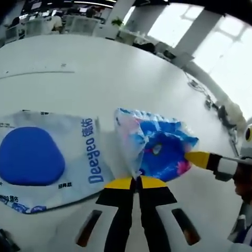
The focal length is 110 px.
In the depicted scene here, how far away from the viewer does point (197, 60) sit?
67.54 inches

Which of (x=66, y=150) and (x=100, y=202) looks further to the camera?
(x=66, y=150)

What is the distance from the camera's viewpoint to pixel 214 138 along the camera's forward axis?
325 mm

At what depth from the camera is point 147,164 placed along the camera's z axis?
12.7 cm

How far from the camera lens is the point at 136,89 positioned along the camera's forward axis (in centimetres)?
28.1

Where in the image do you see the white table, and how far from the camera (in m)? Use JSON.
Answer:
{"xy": [85, 78], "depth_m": 0.233}

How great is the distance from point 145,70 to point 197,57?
7.577 feet

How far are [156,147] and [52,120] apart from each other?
0.143m

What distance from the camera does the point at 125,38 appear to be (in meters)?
2.456

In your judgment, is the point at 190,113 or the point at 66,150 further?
the point at 190,113

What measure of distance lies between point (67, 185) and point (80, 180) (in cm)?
1.6

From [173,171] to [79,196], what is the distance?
125mm

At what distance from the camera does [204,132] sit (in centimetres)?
30.9

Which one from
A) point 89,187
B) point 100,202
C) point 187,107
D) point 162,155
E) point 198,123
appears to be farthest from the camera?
point 187,107

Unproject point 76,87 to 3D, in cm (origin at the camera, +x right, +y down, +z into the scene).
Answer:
(-10.4, -8.0, 20.5)

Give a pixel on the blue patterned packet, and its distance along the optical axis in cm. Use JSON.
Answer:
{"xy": [159, 147], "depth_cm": 13.7}

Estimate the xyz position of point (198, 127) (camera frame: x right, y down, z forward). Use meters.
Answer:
(0.237, 0.004, 0.309)

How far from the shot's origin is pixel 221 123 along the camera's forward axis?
501mm

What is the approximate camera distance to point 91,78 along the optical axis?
240 mm
